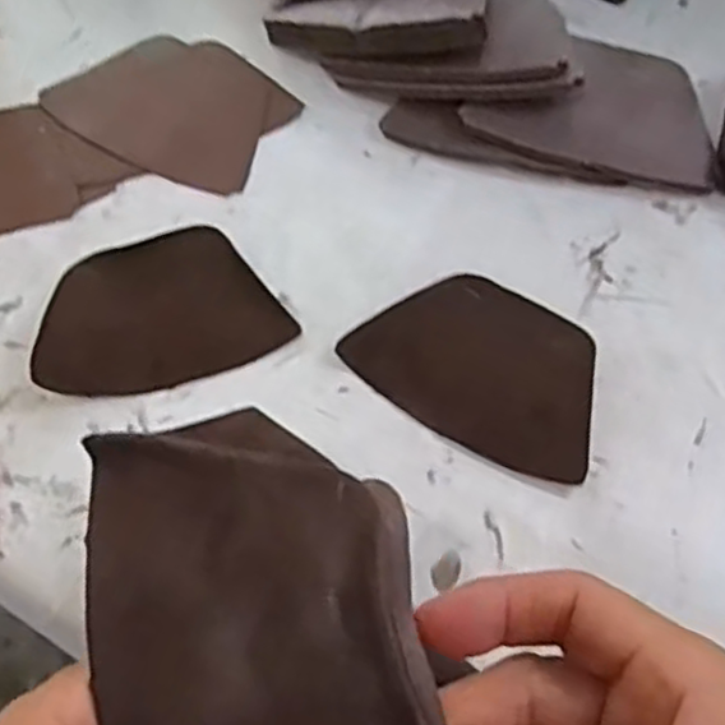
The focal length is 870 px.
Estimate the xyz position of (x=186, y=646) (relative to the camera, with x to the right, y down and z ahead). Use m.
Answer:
(-0.040, 0.065, 0.202)

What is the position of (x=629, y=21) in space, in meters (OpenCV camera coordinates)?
(0.141, -0.180, 0.457)

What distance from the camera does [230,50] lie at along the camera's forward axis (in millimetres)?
460

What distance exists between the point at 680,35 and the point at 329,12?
0.18 m

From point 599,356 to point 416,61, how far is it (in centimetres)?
16.5

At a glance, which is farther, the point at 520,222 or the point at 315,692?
the point at 520,222

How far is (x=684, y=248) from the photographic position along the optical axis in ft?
1.28

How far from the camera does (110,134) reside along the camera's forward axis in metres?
0.43

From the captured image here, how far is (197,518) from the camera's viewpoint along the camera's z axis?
20.8 cm

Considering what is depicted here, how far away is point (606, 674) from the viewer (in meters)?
0.20

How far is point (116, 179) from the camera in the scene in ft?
1.39

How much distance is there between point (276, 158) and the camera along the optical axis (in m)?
0.43

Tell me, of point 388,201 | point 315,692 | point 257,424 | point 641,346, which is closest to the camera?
point 315,692

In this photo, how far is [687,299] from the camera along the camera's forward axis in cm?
37.8

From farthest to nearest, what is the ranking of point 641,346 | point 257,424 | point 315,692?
point 641,346 > point 257,424 > point 315,692

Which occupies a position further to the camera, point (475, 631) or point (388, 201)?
point (388, 201)

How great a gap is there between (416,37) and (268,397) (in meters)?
0.18

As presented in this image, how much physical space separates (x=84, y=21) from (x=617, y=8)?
0.28 m

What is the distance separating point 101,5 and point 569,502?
36.4cm

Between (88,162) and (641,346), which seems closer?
(641,346)

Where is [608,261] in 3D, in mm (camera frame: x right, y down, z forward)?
(111, -46, 390)

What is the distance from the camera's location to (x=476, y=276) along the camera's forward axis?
387 mm

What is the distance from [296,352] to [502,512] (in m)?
0.11
